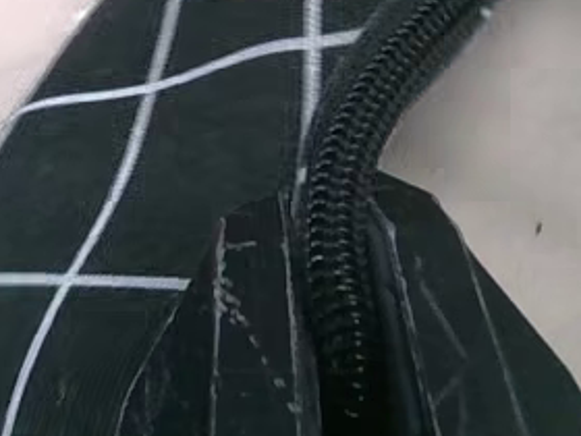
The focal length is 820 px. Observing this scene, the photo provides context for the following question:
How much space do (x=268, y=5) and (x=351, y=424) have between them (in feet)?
0.30

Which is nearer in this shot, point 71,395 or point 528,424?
point 528,424

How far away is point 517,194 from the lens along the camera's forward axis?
0.479 feet

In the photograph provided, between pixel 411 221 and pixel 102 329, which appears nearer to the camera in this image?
pixel 411 221

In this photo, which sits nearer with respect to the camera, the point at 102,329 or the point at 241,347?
the point at 241,347

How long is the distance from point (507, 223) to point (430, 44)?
46mm

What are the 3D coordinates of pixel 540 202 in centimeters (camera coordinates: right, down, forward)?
(4.3, -0.3, 14.3)

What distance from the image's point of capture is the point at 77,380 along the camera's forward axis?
11.4 centimetres

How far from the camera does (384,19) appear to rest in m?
0.11

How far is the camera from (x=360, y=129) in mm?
87

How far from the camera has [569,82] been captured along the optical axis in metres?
0.16

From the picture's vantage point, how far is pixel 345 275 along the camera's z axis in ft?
0.25

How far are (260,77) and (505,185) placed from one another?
49mm

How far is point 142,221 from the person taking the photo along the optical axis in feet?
0.43

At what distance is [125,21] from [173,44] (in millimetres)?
26

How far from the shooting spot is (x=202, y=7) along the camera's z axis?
0.521 feet

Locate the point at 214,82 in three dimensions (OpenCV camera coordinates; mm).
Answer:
(-13, -24, 140)

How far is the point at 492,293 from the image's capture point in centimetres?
7.2

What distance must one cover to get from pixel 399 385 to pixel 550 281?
7.4 cm

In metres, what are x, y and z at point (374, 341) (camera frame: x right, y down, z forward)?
(0.007, 0.011, 0.072)
